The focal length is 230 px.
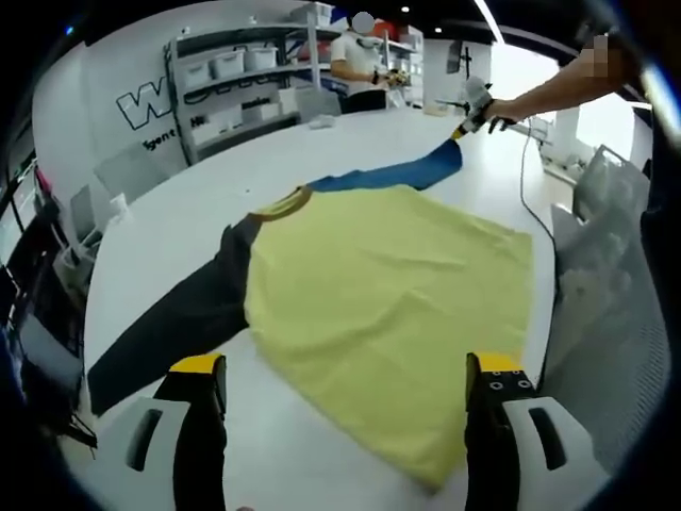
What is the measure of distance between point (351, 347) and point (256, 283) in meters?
0.134

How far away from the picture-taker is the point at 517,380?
6.4 centimetres

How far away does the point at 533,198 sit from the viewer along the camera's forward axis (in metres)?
0.391

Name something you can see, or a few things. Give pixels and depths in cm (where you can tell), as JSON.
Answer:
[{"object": "grey chair", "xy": [601, 309]}, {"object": "person", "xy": [362, 69], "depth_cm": 110.5}, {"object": "white table", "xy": [192, 213], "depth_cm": 41.7}, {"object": "cable", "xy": [524, 192]}]

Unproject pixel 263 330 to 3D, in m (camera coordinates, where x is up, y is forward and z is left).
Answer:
(-0.075, 0.207, 0.081)

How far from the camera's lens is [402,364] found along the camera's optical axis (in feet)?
0.580

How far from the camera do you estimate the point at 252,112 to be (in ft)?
6.341

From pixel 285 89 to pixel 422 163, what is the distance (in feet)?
7.318

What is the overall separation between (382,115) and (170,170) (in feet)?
7.160

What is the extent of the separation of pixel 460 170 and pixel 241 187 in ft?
1.773

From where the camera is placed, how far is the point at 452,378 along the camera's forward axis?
16.1cm

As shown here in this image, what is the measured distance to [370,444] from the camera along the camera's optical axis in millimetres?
128

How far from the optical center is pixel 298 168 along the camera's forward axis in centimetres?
53.2

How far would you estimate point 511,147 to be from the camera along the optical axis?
0.763 metres

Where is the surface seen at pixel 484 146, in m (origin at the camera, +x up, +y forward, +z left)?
(0.441, 0.710, -0.568)

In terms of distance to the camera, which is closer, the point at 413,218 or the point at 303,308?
the point at 303,308

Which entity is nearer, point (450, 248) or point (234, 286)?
point (234, 286)

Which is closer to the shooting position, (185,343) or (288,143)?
(185,343)
